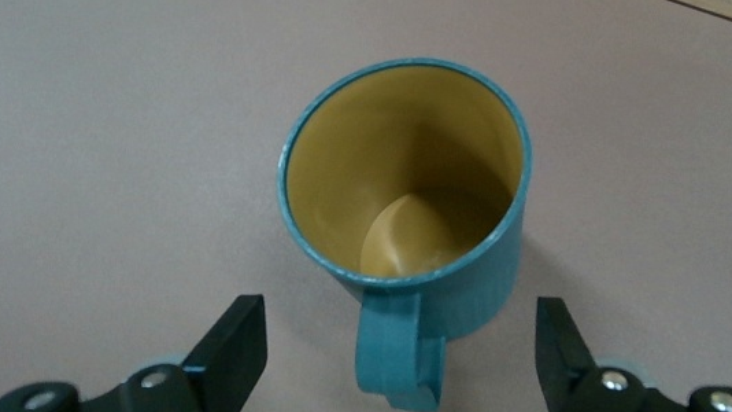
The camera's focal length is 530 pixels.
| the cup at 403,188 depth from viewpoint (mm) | 266 |
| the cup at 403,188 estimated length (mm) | 117 |
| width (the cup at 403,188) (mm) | 66 |
